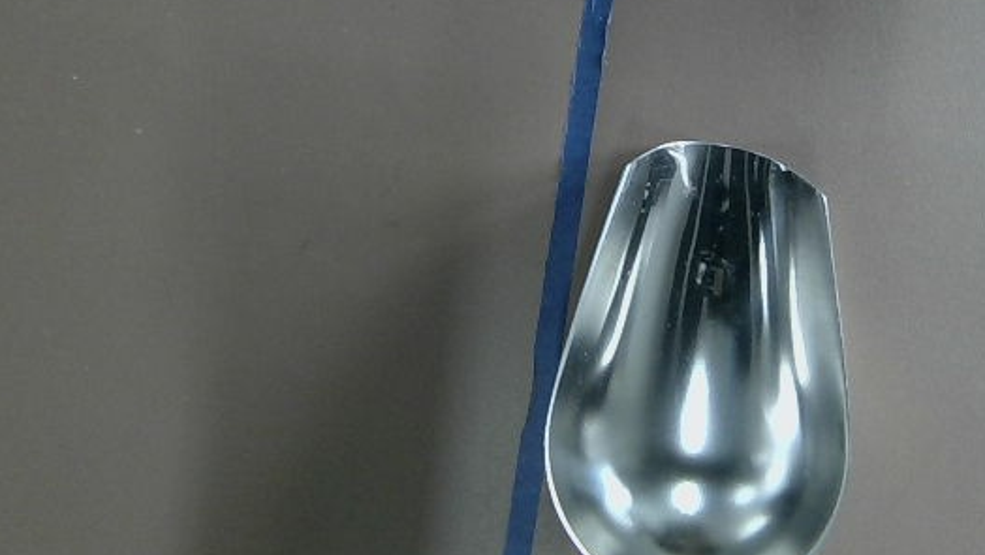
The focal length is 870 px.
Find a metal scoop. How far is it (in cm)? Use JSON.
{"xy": [700, 416], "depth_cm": 29.0}
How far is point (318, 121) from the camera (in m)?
0.316
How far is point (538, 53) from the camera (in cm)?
31.7
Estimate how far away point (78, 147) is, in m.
0.315
